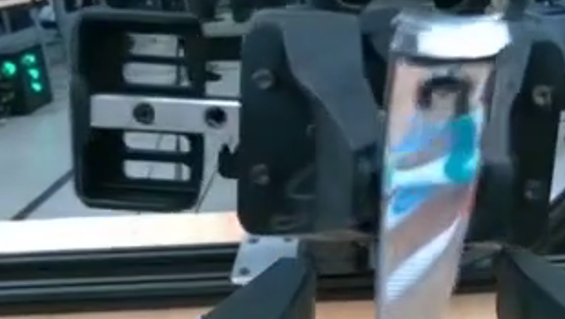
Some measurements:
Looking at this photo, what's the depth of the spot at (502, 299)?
I'd say 9.9 cm.
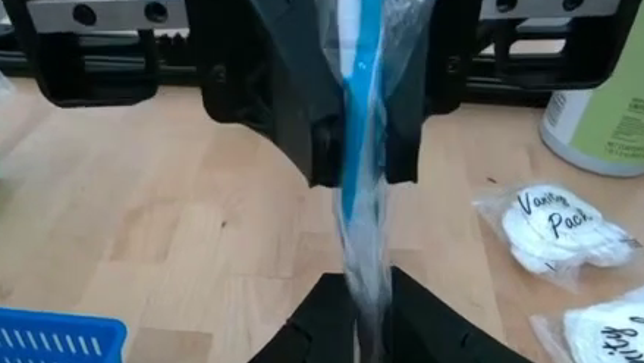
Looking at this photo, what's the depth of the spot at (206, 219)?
I'd say 36.6 cm.
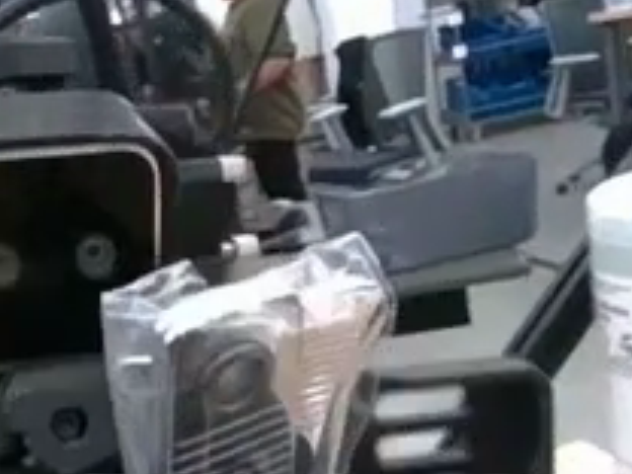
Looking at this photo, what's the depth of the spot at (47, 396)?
I'd say 17.4 cm.
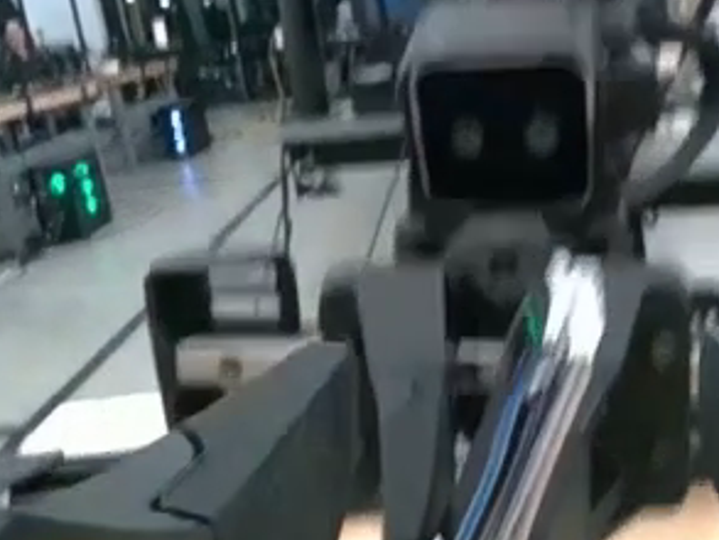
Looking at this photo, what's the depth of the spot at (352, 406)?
I'd say 9.9 cm.
